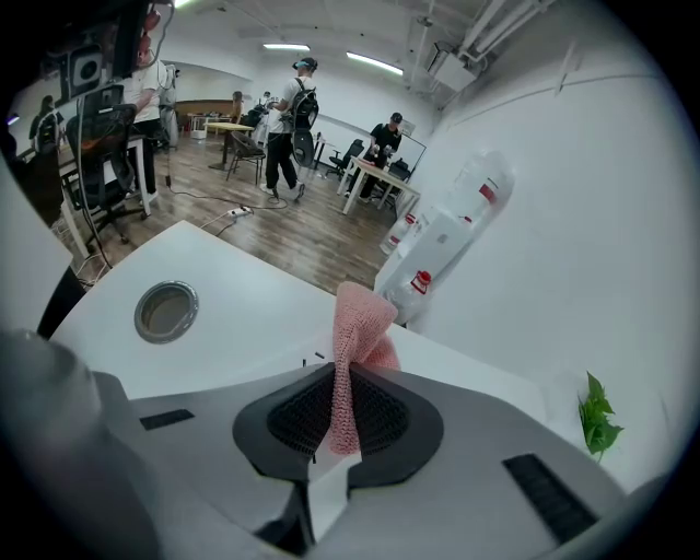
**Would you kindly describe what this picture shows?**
A gripper holds a pink cloth over a white table in a bright office-like room, with several people, desks and chairs in the background.

**Distance from the cloth seen at (x=356, y=343) to the surface at (x=303, y=197)? No need to be exact.**
2.6 meters.

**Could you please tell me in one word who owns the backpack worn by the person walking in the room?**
Unknown

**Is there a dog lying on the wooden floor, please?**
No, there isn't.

**Determine whether the surface at (x=275, y=146) is positioned at a distance of less than 4 meters from the camera. Write 1 for yes and 0 for no.**
1

**Checking: how far is the surface at (x=282, y=224) from the surface at (x=201, y=233)? No need to be exact.**
1.6 meters.

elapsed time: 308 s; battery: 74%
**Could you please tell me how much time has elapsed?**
The elapsed time is 308 s.

